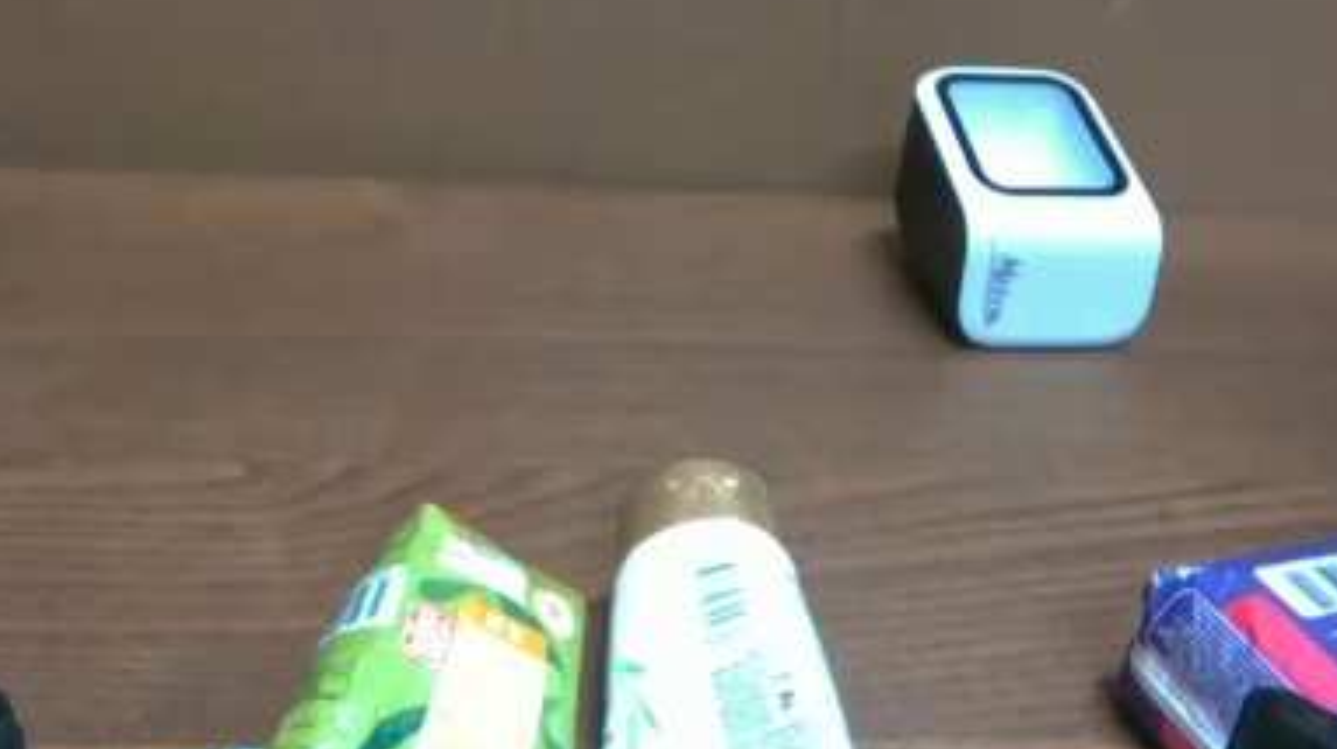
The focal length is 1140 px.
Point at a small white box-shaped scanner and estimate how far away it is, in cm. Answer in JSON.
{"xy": [1023, 204], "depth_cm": 47.9}
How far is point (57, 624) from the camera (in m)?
0.33
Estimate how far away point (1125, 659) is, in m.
0.32
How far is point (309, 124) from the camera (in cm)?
61.4
